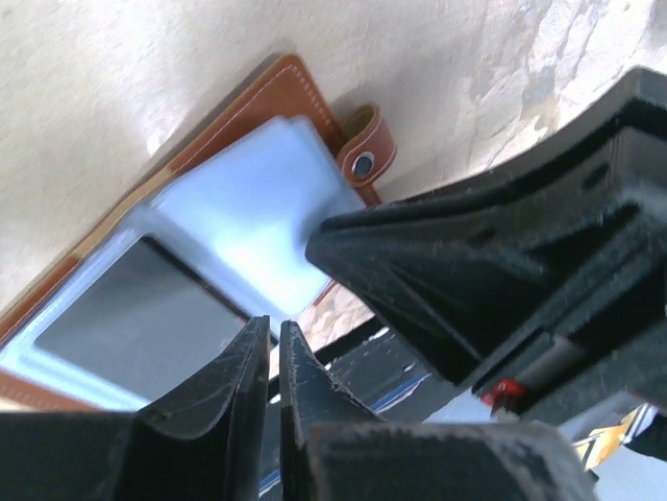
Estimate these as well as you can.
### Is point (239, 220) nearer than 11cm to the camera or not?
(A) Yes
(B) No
B

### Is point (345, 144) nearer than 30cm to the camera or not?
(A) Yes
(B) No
A

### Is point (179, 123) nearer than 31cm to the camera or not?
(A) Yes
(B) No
A

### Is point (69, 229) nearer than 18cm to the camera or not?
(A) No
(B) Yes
B

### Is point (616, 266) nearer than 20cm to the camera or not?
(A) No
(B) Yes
B

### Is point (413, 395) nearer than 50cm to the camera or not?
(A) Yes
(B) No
A

